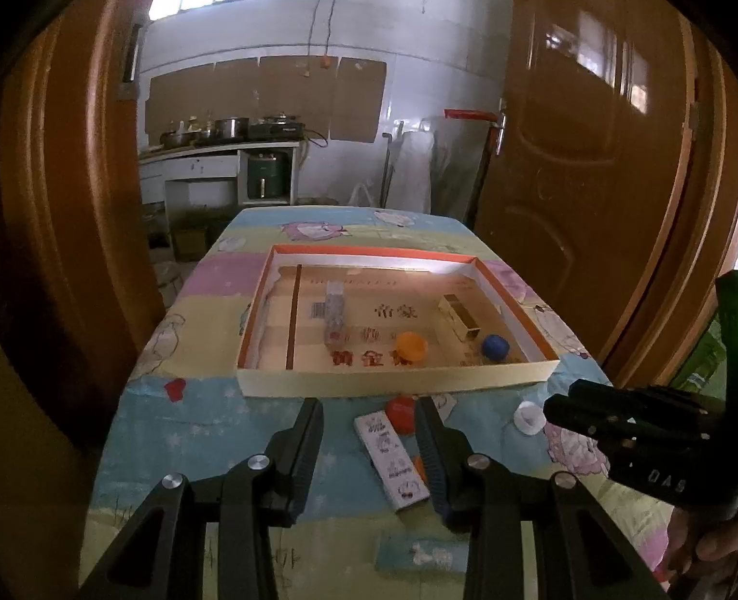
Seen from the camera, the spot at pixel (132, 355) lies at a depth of 22.6 centimetres.
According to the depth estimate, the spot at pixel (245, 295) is 33.2 centimetres from the camera.
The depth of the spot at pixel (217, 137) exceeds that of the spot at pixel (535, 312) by 99.5 centimetres.
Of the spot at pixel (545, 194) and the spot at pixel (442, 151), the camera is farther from the spot at pixel (442, 151).
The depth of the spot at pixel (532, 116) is 74.9 centimetres.
